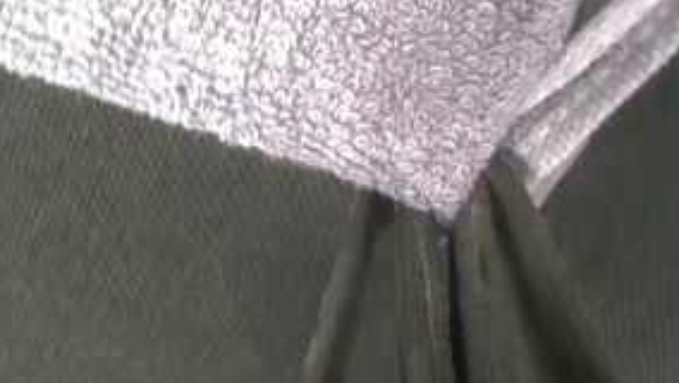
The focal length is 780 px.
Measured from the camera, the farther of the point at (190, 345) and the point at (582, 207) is the point at (190, 345).
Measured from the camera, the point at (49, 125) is 125 millimeters away.
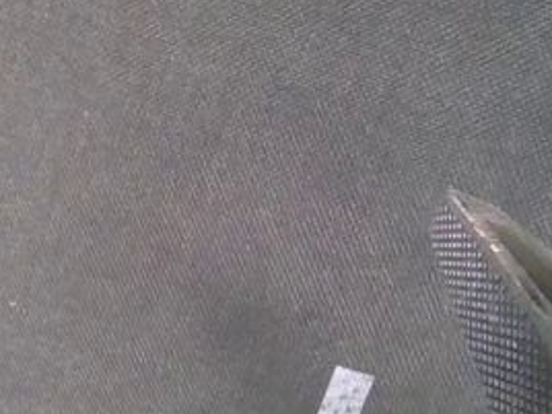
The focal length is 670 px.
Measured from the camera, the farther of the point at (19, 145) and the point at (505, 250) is the point at (19, 145).
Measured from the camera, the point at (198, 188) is 224 millimeters away.
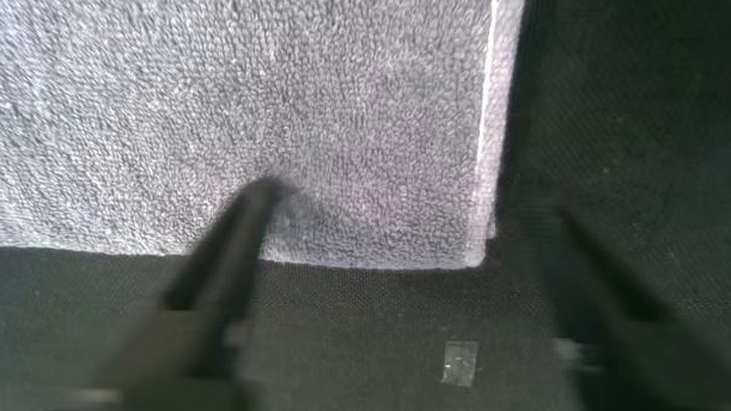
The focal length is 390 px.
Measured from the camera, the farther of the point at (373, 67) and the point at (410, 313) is the point at (410, 313).
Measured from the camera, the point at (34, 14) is 108 millimeters away.
